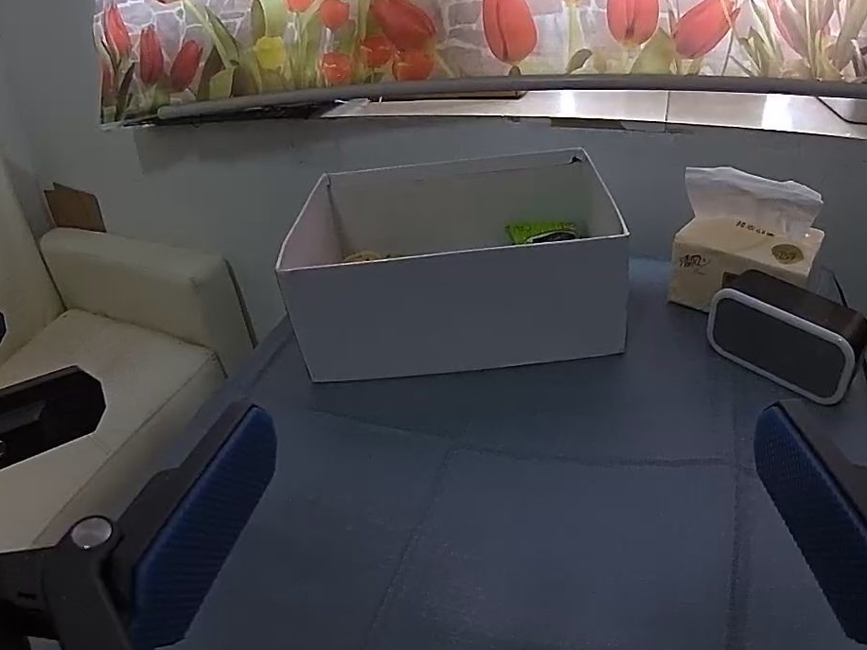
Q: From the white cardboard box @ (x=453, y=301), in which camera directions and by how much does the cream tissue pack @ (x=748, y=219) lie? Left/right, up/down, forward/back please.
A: Right by 26.9 cm; up by 6.8 cm; forward by 5.0 cm
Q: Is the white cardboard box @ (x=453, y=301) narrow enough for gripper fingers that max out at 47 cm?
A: Yes
